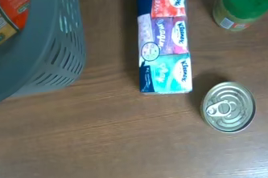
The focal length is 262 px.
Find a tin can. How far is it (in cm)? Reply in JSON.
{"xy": [228, 107], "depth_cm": 38.4}
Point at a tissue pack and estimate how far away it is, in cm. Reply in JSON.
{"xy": [163, 28], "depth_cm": 37.0}
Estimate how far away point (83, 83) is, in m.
0.443
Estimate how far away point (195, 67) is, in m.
0.421
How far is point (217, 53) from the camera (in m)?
0.417
